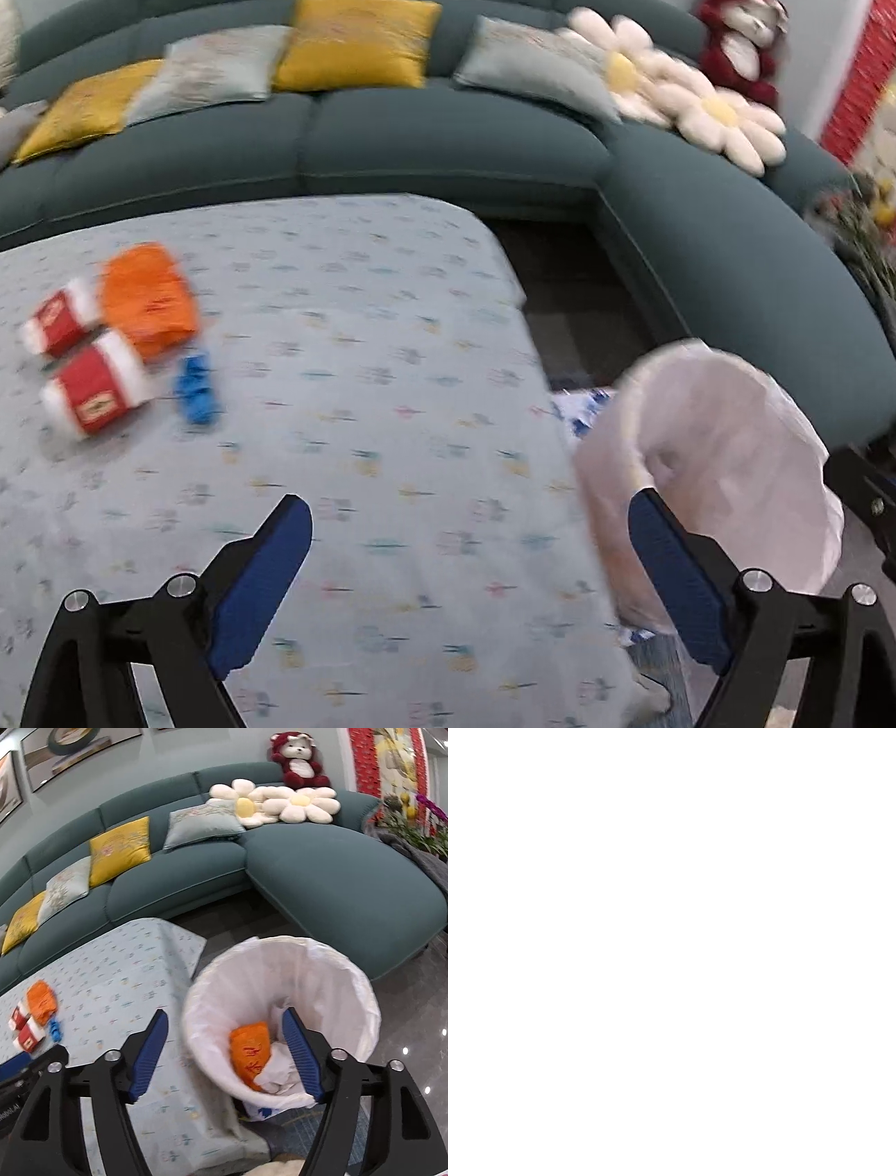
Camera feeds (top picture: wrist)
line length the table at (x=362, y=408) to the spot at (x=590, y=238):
122.9 cm
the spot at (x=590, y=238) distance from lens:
131.5 cm
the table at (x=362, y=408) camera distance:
30.0 cm
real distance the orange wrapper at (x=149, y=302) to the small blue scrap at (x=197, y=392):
11.9 cm
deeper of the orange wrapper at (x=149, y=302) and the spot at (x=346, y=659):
the orange wrapper at (x=149, y=302)
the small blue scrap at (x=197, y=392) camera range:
27.3 cm
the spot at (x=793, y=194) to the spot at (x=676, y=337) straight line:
94.1 cm
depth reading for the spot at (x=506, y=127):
85.5 cm
